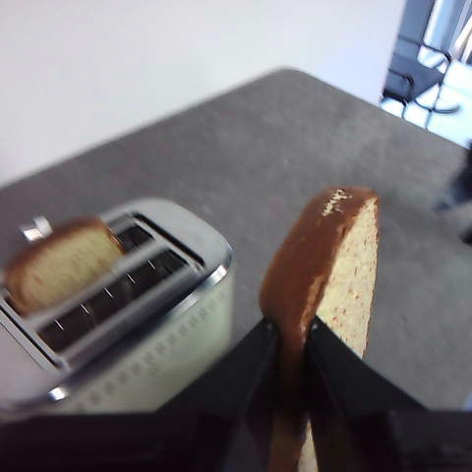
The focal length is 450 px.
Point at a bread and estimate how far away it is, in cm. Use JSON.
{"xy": [81, 251], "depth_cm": 42.1}
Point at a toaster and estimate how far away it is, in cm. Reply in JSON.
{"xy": [129, 341], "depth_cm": 38.5}
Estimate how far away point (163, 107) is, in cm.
97.2
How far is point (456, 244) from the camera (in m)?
0.785
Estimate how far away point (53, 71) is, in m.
0.740
